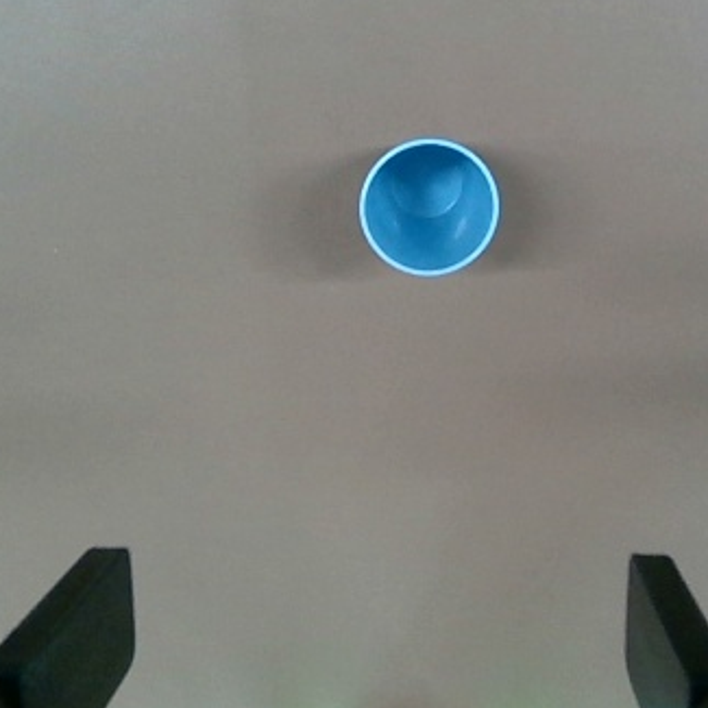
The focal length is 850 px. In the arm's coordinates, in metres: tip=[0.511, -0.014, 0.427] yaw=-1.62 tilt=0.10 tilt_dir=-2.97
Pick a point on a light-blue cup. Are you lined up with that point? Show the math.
Light-blue cup: at (430, 201)
Where the gripper would land: (407, 230)
Offset right in the image: about 0.015 m
Offset up in the image: about 0.014 m
Image right, in the arm's axes = (cos(yaw), sin(yaw)) = (cos(-1.62), sin(-1.62)) = (-0.049, -0.999)
Image up, in the arm's axes = (-sin(yaw), cos(yaw)) = (0.999, -0.049)
Move = offset right * image right + offset up * image up = 0.015 * (-0.049, -0.999) + 0.014 * (0.999, -0.049) = (0.013, -0.016) m
Target = tip + move = (0.511, -0.014) + (0.013, -0.016) = (0.524, -0.030) m
Length of the move = sqrt(0.013^2 + (-0.016)^2) = 0.021 m
Lined up (within 0.02 m)? 0.021 >= 0.02, so no
